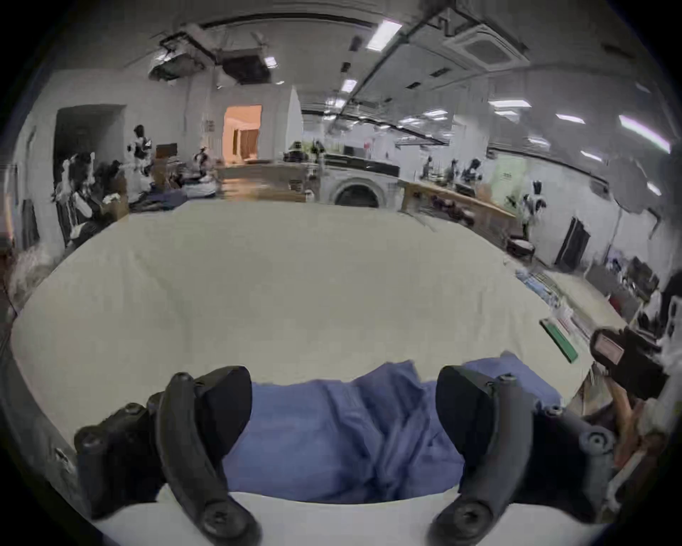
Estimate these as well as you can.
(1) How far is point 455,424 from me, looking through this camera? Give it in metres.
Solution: I'd say 0.069 m.
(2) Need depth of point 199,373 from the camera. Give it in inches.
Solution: I'd estimate 8.4 in.
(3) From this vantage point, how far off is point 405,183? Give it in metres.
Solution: Point 405,183 sits about 1.390 m away.
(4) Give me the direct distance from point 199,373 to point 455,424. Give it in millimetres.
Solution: Approximately 297 mm.
